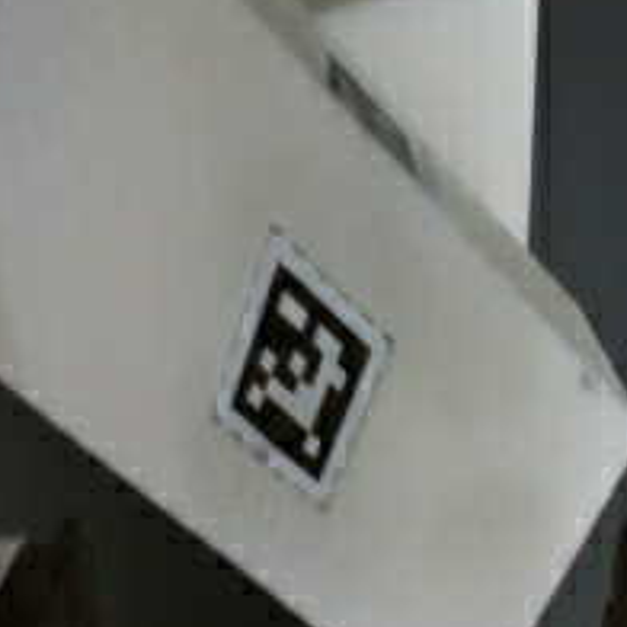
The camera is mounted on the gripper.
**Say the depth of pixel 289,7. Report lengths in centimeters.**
About 10.2cm.

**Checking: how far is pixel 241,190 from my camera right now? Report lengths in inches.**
Roughly 3.5in from the viewpoint.

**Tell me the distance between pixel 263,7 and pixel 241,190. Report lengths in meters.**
approx 0.018m

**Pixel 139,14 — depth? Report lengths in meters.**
Close to 0.082m.

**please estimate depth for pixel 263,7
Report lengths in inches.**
3.5in from the camera.

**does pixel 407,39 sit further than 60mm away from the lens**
yes

